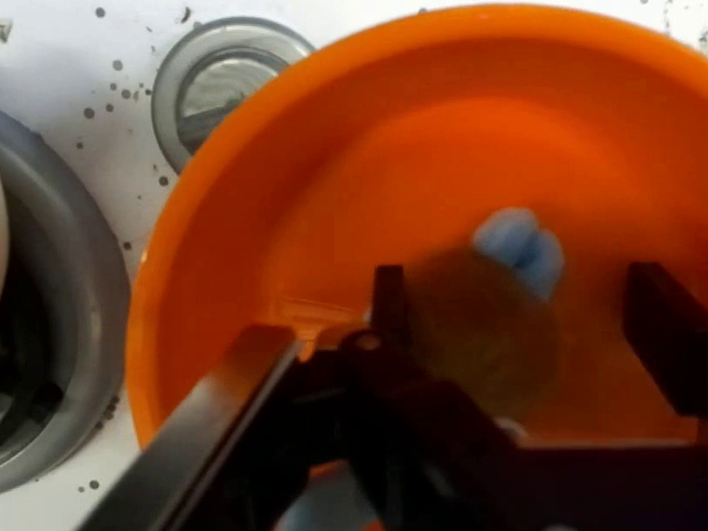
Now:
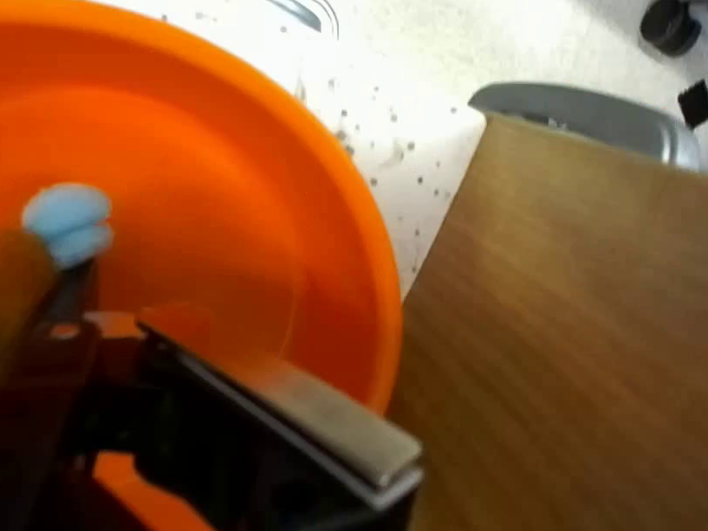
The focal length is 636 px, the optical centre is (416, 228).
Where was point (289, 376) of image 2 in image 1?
moved
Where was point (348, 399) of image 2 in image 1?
on the gripper
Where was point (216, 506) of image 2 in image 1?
on the gripper
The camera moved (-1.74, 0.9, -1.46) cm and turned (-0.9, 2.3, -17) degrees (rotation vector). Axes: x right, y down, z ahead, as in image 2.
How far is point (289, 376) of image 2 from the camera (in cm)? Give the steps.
In image 1: it moved, so can't triangulate
Estimated depth ≈ 10.7 cm
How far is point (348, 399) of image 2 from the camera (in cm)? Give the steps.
In image 1: it moves with the camera, so can't triangulate
Estimated depth ≈ 10.3 cm
